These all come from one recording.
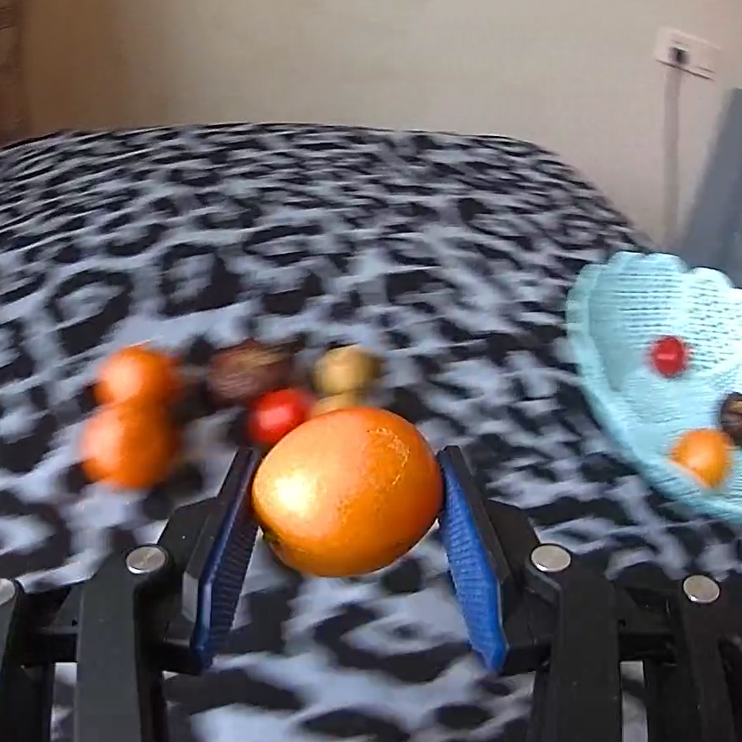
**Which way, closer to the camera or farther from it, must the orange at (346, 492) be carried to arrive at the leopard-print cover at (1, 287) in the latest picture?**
farther

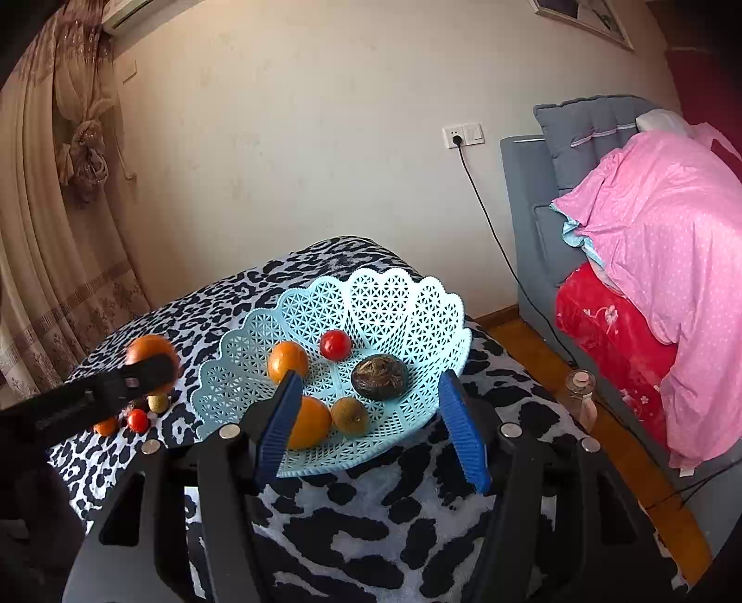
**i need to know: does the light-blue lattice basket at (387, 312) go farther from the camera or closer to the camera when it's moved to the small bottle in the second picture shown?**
farther

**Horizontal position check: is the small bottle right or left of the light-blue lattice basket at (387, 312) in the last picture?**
right

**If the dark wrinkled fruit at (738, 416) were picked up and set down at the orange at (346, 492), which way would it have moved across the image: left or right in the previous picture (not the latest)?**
left

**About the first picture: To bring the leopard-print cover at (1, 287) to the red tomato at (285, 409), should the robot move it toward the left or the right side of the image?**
right

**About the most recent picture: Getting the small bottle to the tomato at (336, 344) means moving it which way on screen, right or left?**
left

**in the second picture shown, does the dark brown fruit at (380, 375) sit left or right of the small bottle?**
left

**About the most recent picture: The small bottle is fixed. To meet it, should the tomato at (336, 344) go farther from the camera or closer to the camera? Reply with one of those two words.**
farther

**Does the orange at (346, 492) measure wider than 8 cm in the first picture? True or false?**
false

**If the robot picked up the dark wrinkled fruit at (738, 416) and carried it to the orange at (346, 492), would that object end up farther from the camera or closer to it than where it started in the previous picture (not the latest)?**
closer

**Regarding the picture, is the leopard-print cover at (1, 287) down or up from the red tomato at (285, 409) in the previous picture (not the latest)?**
up

